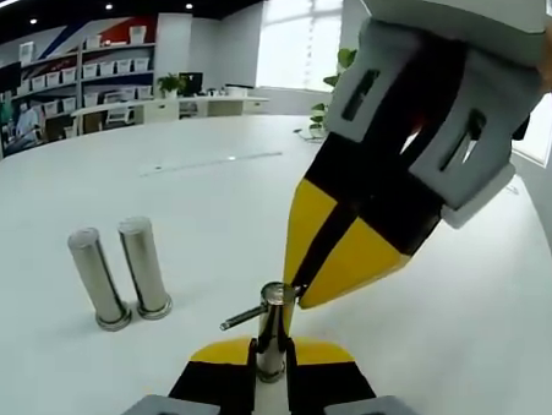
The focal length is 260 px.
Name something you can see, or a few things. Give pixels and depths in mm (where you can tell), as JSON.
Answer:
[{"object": "upright metal pin", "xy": [273, 315], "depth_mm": 96}, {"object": "cotter pin", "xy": [242, 317]}]

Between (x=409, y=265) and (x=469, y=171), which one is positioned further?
(x=409, y=265)

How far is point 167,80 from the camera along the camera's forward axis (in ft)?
9.458

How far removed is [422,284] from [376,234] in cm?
16.3

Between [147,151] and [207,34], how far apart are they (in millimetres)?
5629

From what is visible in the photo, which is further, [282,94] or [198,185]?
[282,94]

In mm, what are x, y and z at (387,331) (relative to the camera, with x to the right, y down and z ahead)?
(77, 83, 151)

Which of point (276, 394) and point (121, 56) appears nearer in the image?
point (276, 394)

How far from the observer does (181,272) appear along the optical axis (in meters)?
0.187

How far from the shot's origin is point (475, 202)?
2.48 inches

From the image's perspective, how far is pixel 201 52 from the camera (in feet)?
15.308

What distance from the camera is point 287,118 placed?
115.8cm

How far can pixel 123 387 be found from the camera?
94 millimetres

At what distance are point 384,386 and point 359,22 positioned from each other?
128.67 inches

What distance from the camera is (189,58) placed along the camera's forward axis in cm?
457.9

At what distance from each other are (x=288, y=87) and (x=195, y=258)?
3902mm

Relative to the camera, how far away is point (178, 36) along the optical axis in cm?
424.8

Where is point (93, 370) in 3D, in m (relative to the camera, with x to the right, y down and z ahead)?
(-0.103, 0.091, 0.097)
